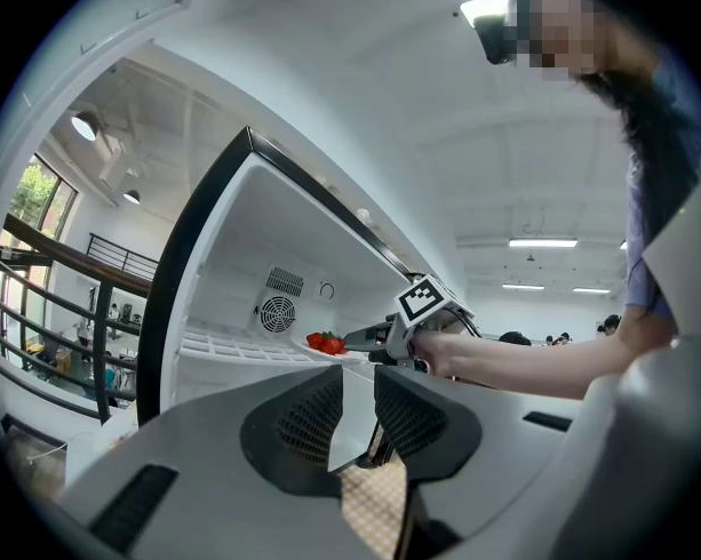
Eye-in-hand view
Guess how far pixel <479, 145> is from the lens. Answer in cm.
Approximately 175.9 centimeters.
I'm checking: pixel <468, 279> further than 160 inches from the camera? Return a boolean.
True
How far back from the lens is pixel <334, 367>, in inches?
Approximately 3.9 inches.
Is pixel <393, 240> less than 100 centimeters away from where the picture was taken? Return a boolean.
False
